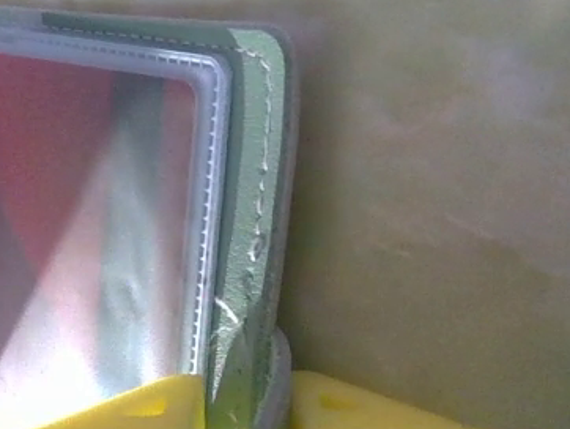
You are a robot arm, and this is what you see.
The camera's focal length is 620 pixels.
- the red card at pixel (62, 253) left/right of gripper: left
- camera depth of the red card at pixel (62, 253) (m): 0.113
